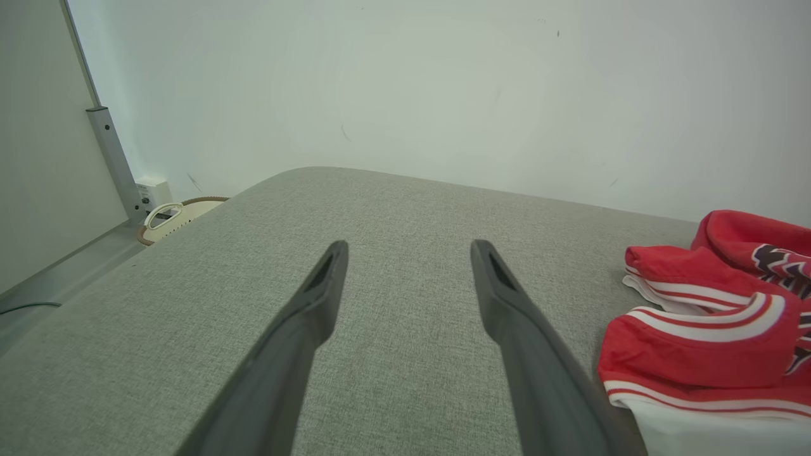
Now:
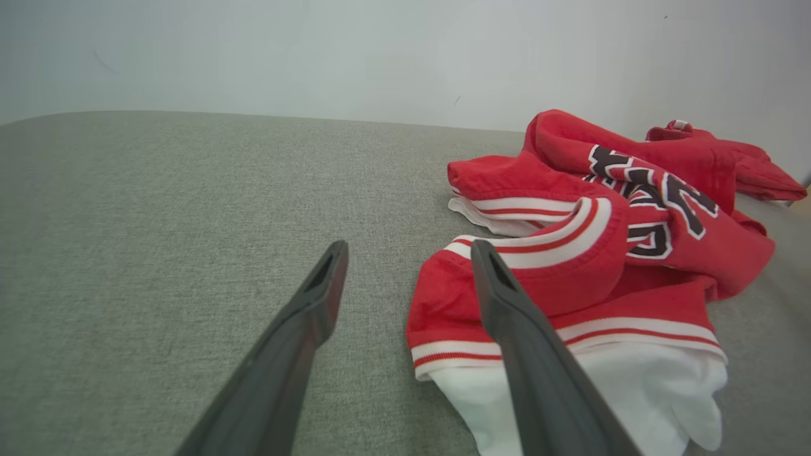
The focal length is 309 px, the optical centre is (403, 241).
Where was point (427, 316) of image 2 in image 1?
[614, 361]
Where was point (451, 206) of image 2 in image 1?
[625, 282]
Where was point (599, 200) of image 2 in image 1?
[774, 296]
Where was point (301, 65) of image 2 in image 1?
[480, 144]
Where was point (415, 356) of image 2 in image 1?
[607, 387]
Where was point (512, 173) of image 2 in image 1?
[691, 264]
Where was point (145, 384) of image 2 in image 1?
[427, 353]
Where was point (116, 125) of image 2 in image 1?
[365, 181]
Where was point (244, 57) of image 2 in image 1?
[438, 136]
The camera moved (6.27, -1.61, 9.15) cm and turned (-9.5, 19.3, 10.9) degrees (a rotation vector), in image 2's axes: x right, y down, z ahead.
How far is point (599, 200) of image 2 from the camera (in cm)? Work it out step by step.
Match in image 1: (774, 296)
Lens distortion: too large to triangulate
Depth by eye ≈ 15.4 cm
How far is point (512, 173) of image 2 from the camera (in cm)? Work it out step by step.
Match in image 1: (691, 264)
Lens distortion: too large to triangulate
Depth by eye ≈ 20.1 cm
